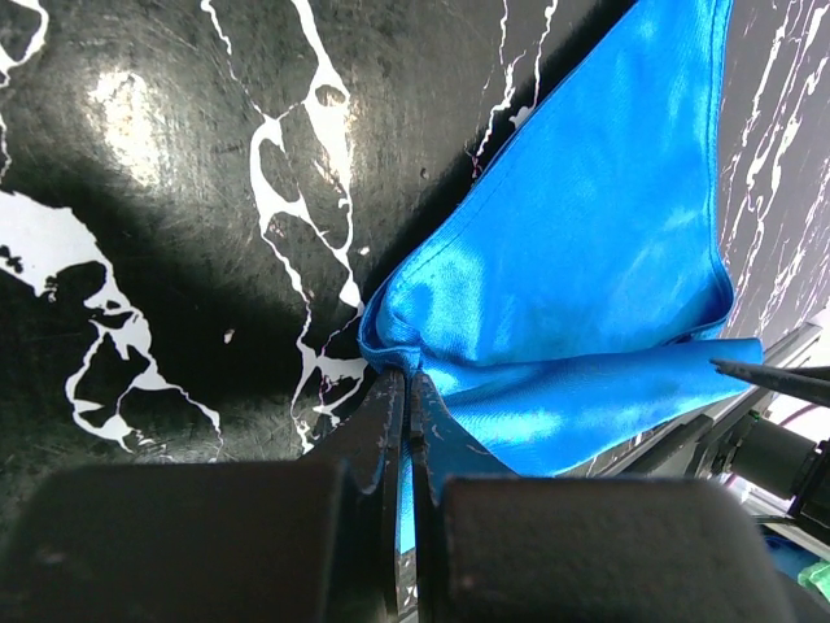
Operator: Still short of the blue cloth at (563, 308) after the jaws advance 8 centimetres straight ahead?
Robot: no
Operator: Tell me which way, left or right, the TCP should go for the blue cloth at (563, 308).
Robot: right
